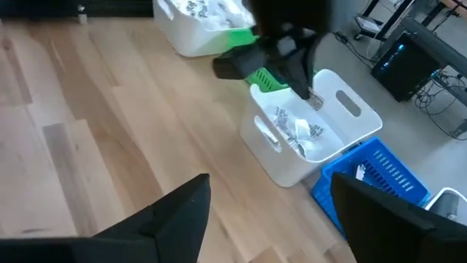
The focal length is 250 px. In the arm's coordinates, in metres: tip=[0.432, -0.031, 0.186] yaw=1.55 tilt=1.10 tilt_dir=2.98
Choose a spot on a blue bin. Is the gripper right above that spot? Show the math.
Blue bin: at (388, 174)
Going straight down, the gripper lands: below the picture
Gap right in the picture: about 0.264 m
Gap up in the picture: about 0.163 m
Picture right, in the arm's axes = (cos(yaw), sin(yaw)) = (cos(1.55), sin(1.55)) = (0.021, 1.000)
Picture up, in the arm's axes = (-sin(yaw), cos(yaw)) = (-1.000, 0.021)
Move = gap right * picture right + gap up * picture up = 0.264 * (0.021, 1.000) + 0.163 * (-1.000, 0.021) = (-0.157, 0.267) m
Goal = tip + move = (0.432, -0.031) + (-0.157, 0.267) = (0.275, 0.236) m
Distance to move = sqrt((-0.157)^2 + 0.267^2) = 0.310 m
Lined up (within 0.02 m)? 0.310 >= 0.02, so no
